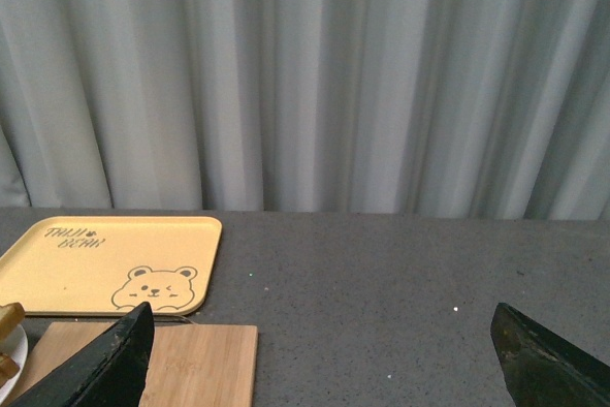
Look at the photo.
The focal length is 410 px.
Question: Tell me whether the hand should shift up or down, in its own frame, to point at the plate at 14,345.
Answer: down

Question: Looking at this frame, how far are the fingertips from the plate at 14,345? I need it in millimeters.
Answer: 445

